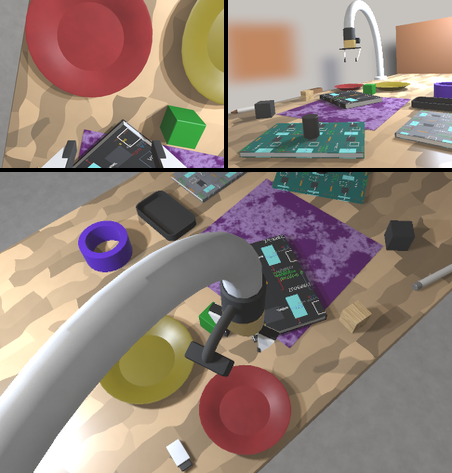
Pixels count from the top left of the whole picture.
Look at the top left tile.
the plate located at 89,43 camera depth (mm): 230
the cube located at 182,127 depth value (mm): 232
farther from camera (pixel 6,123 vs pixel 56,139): pixel 6,123
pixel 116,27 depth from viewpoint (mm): 222
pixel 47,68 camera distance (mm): 232
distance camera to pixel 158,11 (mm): 218
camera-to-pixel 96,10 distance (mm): 215
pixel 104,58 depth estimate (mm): 237
